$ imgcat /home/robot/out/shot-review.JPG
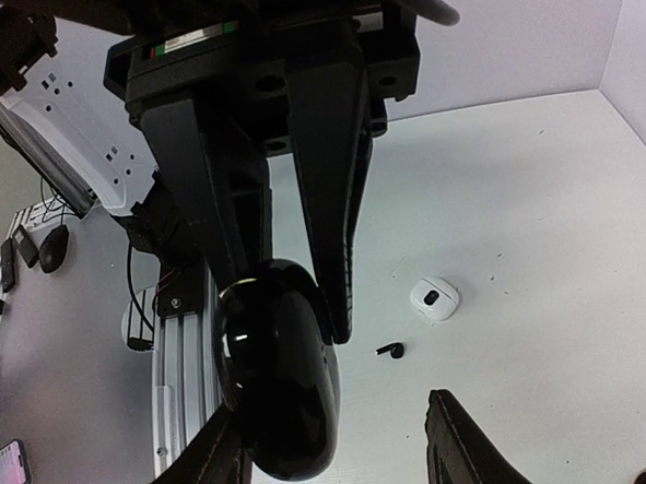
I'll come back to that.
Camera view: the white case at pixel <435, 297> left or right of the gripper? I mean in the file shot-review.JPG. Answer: Right, judging by the image.
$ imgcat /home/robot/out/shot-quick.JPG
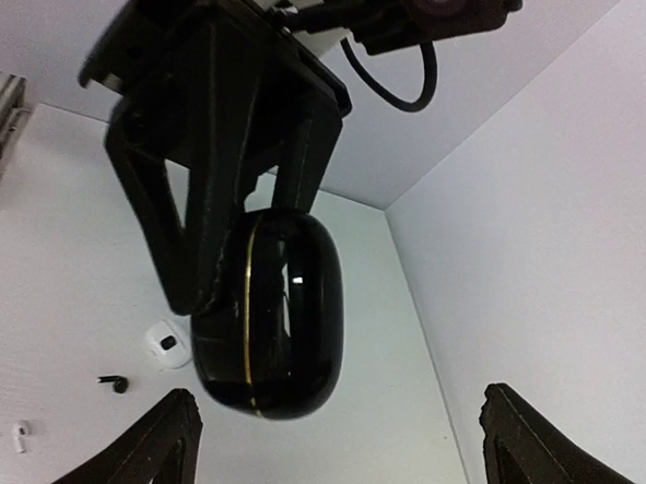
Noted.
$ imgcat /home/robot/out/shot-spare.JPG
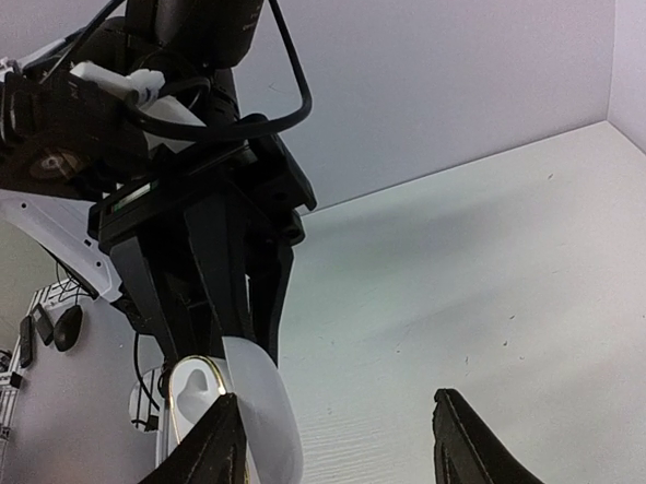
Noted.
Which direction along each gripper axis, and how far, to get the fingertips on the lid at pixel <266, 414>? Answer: 20 mm to the left, 1 mm down and 0 mm back in the gripper frame.
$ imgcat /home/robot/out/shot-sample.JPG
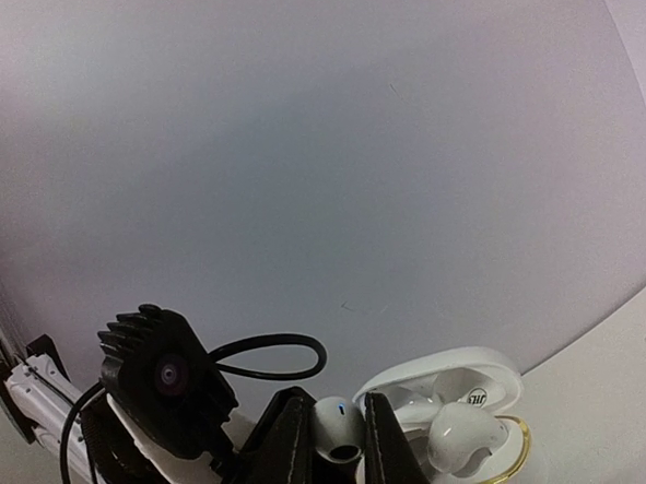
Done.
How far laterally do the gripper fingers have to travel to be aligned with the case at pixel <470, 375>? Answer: Around 35 mm to the right.
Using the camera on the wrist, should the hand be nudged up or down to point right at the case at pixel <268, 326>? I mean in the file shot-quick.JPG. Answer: Looks like up.
